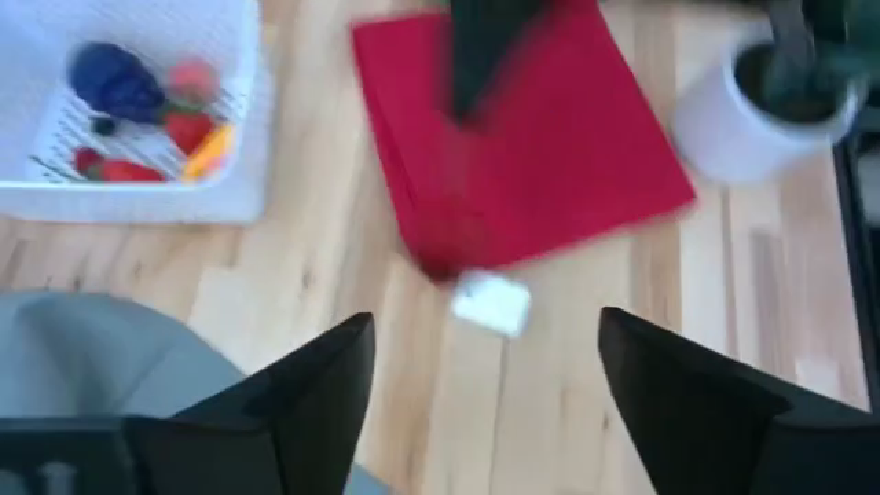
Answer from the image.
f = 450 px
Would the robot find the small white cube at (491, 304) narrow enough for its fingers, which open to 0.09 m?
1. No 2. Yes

2

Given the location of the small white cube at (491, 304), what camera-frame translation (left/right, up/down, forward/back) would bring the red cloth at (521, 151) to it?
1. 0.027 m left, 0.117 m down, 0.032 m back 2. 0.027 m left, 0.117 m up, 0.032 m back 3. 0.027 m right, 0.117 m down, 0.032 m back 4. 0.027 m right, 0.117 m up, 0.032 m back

1

